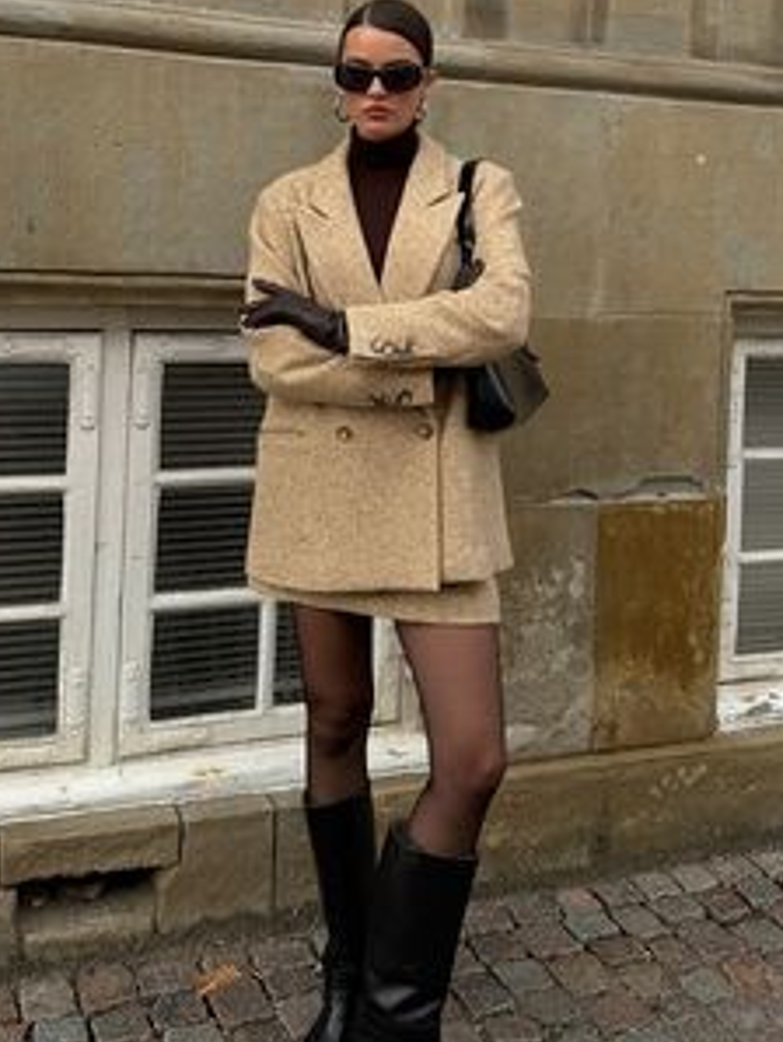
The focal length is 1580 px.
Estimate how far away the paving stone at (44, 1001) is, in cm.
361.9
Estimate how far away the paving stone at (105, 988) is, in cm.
367.8
